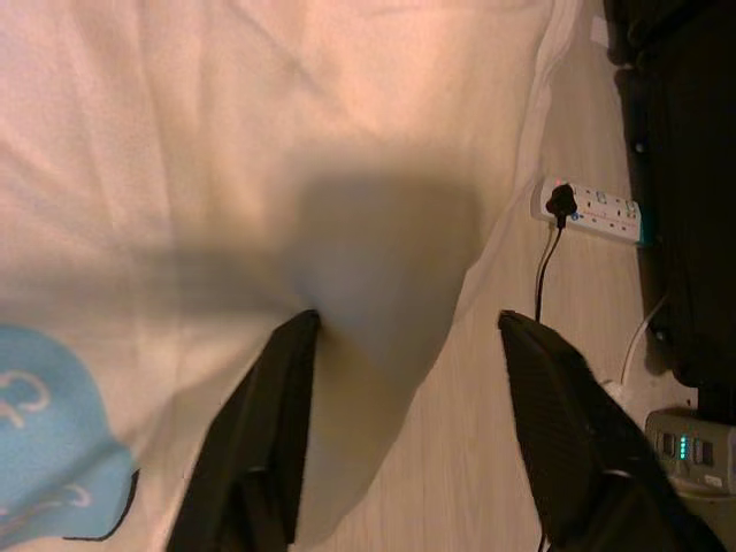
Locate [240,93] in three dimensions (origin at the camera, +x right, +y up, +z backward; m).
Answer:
(-0.025, 0.036, -0.094)

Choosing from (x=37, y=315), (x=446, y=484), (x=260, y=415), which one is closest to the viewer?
(x=260, y=415)

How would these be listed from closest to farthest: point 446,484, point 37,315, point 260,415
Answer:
point 260,415 → point 37,315 → point 446,484

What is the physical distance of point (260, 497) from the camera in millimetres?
65

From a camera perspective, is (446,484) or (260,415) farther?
(446,484)

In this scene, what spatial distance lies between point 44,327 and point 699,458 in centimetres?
73.4

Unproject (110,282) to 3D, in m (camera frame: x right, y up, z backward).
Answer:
(-0.055, -0.002, -0.100)

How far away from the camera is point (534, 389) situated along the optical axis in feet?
0.300

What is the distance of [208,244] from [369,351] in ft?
0.140

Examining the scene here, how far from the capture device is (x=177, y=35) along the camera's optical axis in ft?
0.295

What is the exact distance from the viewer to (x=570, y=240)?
651 mm

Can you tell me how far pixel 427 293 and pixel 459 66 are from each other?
49mm

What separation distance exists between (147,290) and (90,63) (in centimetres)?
4.6

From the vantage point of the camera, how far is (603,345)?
0.616m

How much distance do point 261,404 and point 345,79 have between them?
0.212ft

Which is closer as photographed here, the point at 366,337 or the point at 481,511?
the point at 366,337

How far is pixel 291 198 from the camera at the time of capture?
9.9cm

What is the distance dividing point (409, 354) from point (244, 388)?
1.67 inches

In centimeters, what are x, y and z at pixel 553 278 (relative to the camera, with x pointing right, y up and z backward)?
(25.4, -1.0, -62.7)

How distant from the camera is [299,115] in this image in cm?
9.6

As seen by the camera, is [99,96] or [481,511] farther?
[481,511]

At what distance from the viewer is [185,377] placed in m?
0.108

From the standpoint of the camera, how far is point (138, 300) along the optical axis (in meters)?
0.104
